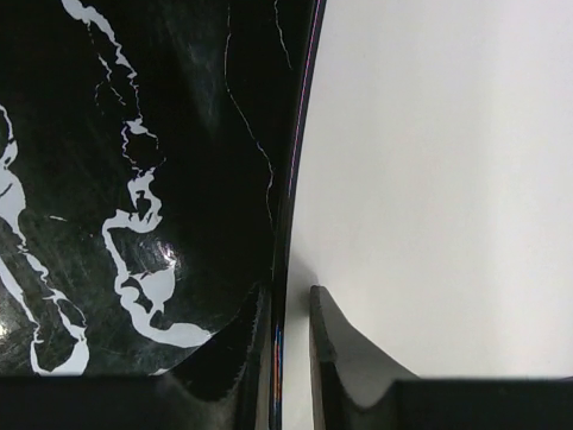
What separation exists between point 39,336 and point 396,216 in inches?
5.29

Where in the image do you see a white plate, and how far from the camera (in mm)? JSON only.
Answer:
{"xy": [482, 160], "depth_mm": 174}

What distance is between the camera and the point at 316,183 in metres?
0.155

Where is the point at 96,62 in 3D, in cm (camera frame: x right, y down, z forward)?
(-5.6, -4.5, 14.1)

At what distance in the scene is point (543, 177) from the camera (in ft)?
0.620

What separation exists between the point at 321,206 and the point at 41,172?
89 mm

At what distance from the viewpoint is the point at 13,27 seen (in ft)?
0.424

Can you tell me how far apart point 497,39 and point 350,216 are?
7.8cm

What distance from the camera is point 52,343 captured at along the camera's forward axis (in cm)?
16.7

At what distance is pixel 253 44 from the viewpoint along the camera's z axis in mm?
157

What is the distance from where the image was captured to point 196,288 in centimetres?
18.3

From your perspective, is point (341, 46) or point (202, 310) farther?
point (202, 310)

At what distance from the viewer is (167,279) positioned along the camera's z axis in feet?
0.579

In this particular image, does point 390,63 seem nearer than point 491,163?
Yes

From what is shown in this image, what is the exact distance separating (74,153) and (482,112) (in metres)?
0.139

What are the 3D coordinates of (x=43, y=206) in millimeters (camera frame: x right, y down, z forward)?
(-77, -3, 149)

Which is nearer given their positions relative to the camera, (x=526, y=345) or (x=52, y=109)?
(x=52, y=109)

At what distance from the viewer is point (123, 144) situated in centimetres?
15.2
